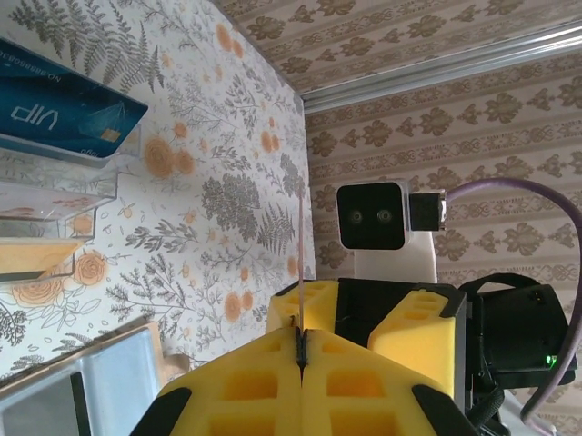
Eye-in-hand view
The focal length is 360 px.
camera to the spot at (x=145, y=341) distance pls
Maybe 0.326 m.
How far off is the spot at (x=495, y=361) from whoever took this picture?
0.233 m, roughly.
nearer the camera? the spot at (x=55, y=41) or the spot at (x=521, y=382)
The spot at (x=521, y=382).
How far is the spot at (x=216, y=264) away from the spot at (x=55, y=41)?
Close to 0.286 m.
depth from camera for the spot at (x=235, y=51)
Somewhere near 0.572 m.
